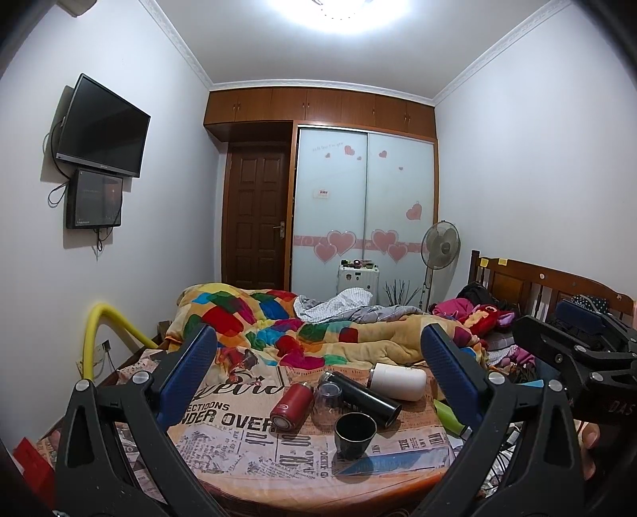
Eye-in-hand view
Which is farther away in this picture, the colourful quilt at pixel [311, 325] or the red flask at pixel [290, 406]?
colourful quilt

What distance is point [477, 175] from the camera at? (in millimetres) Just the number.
1647

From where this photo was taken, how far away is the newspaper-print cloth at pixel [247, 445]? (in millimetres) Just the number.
361

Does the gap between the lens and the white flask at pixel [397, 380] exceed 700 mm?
No

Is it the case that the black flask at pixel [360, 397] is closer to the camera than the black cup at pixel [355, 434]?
No

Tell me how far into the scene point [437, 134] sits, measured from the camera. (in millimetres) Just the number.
2266

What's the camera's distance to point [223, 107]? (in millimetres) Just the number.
2169

